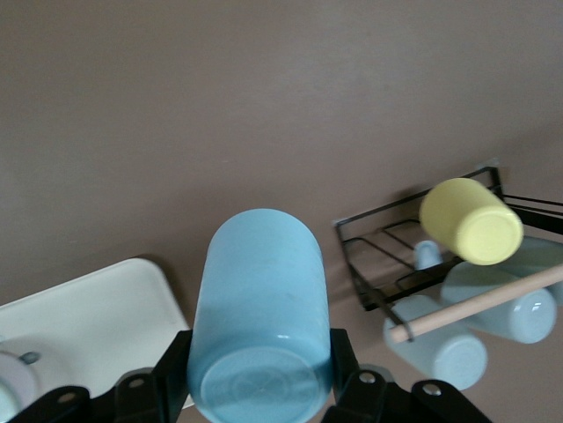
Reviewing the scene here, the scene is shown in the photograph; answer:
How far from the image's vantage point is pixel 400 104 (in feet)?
1.404

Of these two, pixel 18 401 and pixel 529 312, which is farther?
pixel 18 401

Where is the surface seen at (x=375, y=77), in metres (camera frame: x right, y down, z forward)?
(0.112, -0.170, 0.418)

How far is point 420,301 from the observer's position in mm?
427

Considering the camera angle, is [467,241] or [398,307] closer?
[467,241]

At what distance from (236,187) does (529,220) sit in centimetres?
35.6

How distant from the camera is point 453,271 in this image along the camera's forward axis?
0.390 m

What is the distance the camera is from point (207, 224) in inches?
16.90

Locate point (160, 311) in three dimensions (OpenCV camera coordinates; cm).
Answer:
(-16.1, 12.5, 44.1)

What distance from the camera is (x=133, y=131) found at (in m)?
0.398

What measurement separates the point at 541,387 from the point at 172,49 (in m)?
0.727

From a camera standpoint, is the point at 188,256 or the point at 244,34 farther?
the point at 188,256

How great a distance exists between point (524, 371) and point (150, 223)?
1.976ft

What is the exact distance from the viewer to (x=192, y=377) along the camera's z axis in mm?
125

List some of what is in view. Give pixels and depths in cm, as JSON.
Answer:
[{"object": "blue cup", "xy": [259, 327], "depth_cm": 12.3}]

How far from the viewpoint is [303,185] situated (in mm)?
434

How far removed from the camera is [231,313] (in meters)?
0.130

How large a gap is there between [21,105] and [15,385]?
12.60 inches
